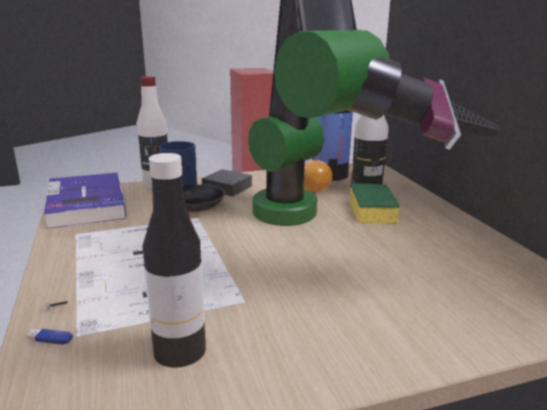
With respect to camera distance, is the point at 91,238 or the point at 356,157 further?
the point at 356,157

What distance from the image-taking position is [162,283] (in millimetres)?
498

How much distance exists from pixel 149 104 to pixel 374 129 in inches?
18.03

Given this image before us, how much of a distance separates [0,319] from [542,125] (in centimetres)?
194.8

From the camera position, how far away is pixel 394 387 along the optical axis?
51.0cm

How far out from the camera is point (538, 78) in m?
0.752

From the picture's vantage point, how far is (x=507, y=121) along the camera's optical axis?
82.1 centimetres

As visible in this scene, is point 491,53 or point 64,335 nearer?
point 64,335

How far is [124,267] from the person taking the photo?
0.743 metres

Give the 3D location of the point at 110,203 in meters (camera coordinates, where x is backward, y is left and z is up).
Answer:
(-0.905, 0.299, 0.003)

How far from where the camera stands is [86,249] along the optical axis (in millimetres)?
796

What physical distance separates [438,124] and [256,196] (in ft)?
1.424

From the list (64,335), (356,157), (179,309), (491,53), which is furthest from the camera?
(356,157)

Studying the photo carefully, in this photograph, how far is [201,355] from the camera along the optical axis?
552mm

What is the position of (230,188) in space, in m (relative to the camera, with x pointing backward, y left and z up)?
(-1.013, 0.089, 0.033)

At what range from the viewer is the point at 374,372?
0.531 m

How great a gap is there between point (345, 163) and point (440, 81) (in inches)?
19.18

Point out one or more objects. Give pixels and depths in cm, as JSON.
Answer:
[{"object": "USB stick", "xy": [51, 336], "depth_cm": 57.4}, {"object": "bottle", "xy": [173, 270], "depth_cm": 49.3}, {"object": "book", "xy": [84, 200], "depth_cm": 91.7}, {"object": "box", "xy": [229, 181], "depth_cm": 102.6}]
